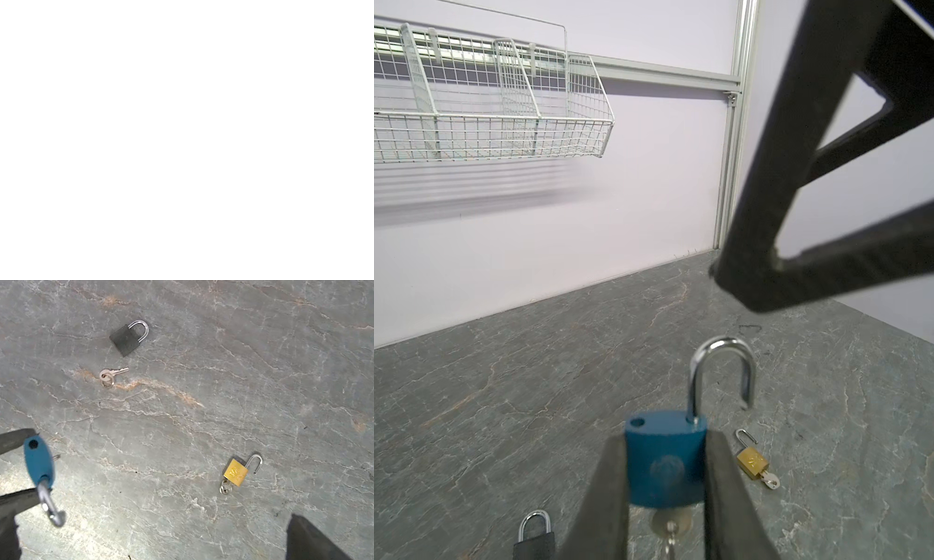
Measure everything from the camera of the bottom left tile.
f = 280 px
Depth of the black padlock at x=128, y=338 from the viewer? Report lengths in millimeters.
354

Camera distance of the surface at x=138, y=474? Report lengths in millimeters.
373

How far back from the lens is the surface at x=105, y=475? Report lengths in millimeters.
366

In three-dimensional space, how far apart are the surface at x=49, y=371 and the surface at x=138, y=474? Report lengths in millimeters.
171

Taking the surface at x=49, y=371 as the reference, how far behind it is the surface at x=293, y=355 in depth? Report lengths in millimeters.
64

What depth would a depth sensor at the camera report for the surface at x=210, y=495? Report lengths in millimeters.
392

